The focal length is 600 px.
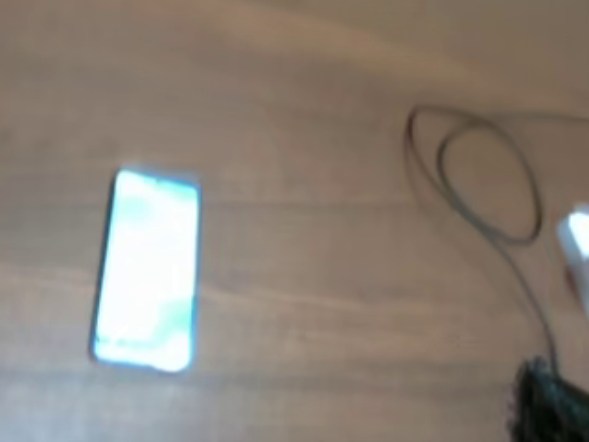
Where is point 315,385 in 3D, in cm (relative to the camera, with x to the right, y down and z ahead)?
(1.6, 13.5, 50.2)

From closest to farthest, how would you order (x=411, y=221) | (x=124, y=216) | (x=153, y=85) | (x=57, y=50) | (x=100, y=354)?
1. (x=100, y=354)
2. (x=124, y=216)
3. (x=57, y=50)
4. (x=153, y=85)
5. (x=411, y=221)

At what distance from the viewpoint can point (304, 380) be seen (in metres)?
0.500

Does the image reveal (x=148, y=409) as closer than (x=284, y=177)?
Yes

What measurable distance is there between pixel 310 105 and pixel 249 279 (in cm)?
22.7

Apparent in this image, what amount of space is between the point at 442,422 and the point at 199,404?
0.747 feet

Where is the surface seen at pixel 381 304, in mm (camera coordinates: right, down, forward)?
(81, 78, 574)

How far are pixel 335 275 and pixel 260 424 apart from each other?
15.8 centimetres

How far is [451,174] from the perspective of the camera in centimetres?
71.3

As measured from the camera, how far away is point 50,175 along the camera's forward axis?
467 millimetres

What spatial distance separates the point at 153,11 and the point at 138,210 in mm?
237

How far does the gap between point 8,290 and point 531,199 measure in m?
0.611

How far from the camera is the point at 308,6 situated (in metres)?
0.728

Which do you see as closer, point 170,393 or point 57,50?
point 170,393

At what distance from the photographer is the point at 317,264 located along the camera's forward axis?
21.99 inches

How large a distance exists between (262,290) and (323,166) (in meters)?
0.163

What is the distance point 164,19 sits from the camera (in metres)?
0.605

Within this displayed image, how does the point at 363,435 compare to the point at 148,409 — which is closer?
the point at 148,409

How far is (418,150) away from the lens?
70.3 centimetres

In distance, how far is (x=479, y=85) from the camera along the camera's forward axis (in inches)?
32.71

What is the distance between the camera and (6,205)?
0.440m

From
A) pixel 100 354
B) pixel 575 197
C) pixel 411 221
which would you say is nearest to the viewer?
pixel 100 354

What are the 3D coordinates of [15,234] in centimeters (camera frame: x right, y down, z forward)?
(-20.9, 1.1, 43.3)
